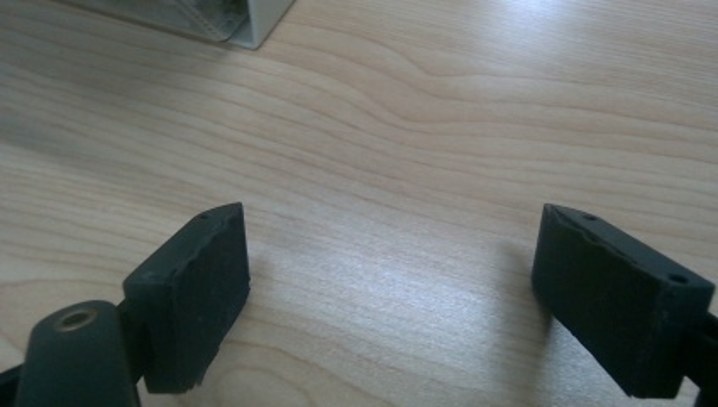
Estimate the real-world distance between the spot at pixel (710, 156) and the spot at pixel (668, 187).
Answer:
about 2.2cm
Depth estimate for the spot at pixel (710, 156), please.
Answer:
about 12.5cm
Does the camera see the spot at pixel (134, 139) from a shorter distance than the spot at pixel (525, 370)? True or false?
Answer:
false
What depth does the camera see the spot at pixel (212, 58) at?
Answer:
about 14.5cm
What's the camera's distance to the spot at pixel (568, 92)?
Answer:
about 13.7cm
